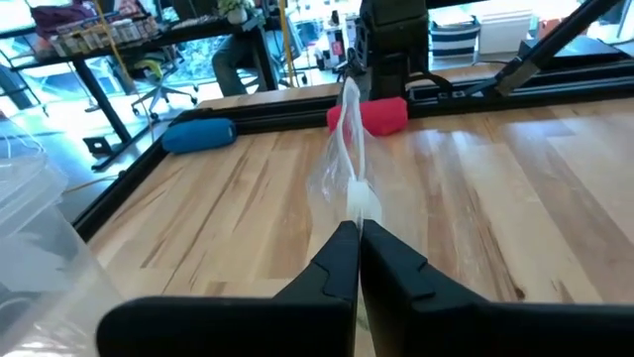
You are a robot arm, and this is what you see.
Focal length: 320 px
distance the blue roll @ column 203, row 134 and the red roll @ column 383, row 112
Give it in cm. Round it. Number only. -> 28
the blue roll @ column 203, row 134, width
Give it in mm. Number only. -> 49
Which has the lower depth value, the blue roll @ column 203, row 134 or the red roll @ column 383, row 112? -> red roll
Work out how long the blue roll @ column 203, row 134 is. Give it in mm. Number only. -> 116
